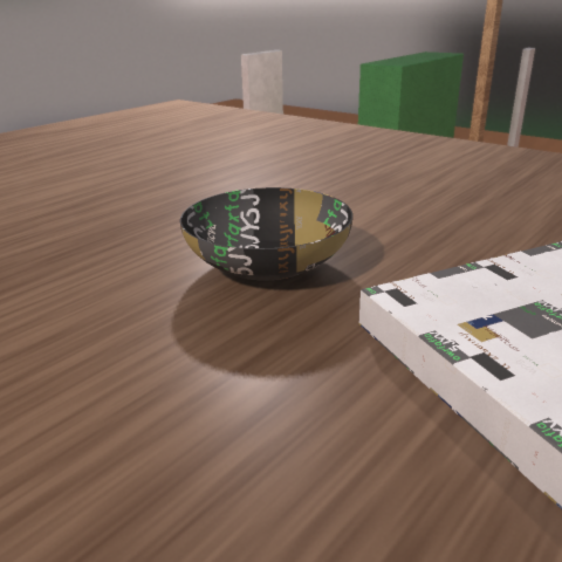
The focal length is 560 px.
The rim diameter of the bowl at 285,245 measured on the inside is 110 millimetres.
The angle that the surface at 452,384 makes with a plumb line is 0°.
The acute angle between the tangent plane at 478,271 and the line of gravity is 90°.
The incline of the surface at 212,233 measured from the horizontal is 44°.
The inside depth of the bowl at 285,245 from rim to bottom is 32 millimetres.
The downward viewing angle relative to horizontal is 27°.
